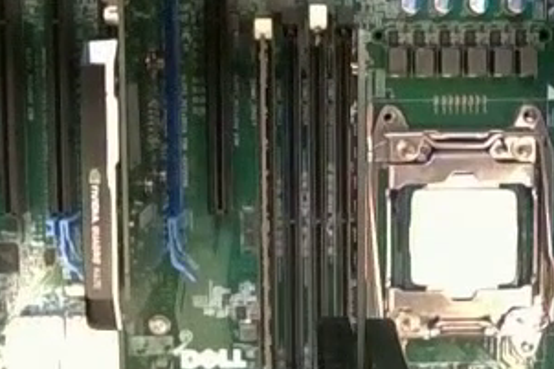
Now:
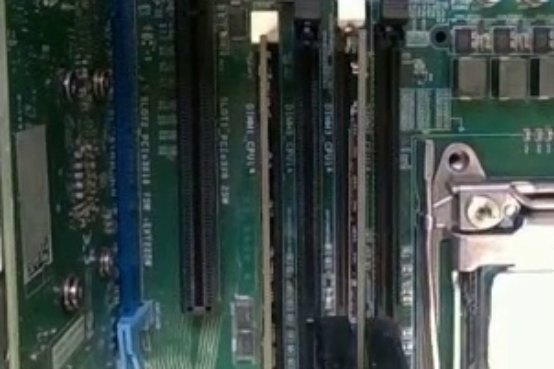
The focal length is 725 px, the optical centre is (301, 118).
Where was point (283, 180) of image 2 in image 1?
[275, 130]
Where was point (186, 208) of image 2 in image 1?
[211, 147]
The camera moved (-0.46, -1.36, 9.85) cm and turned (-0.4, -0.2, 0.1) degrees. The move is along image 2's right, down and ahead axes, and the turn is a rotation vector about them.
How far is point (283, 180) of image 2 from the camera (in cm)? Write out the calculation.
Match in image 1: (275, 130)
Lens distortion: small
With the camera's turn undone = (275, 130) rotated by (0.4, 0.2, -0.1) degrees = (278, 125)
Shift in y = 125 - 180 = -55 px
Pixels from centre = 125 - 118 = 7 px
Depth = (focal length * move down - pixels from centre * move ahead) / shift = (725 * (-1.36) - 7 * 9.85) / (-55) = (-986 - 68.95) / (-55) = -1054.95 / (-55) = 19.2 cm
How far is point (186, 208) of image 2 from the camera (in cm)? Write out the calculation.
Match in image 1: (211, 147)
Lens distortion: small
With the camera's turn undone = (211, 147) rotated by (0.4, 0.2, -0.1) degrees = (214, 142)
Shift in y = 142 - 208 = -66 px
Pixels from centre = 142 - 118 = 24 px
Depth = (focal length * move down - pixels from centre * move ahead) / shift = (725 * (-1.36) - 24 * 9.85) / (-66) = (-986 - 236.4) / (-66) = -1222.4 / (-66) = 18.5 cm
